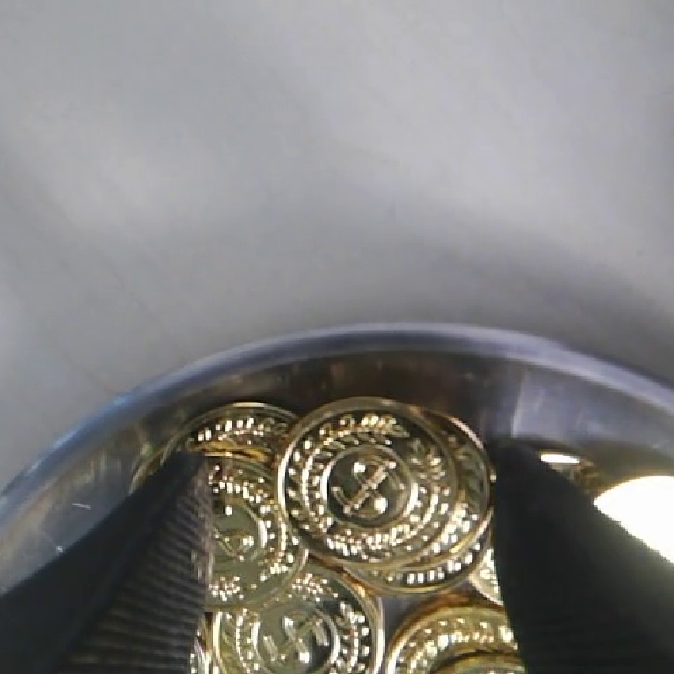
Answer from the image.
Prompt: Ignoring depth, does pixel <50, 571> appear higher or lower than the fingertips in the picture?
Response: lower

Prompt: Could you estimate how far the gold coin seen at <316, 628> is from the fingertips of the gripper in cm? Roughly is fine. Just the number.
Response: 4

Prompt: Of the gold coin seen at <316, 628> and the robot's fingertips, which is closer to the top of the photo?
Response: the robot's fingertips

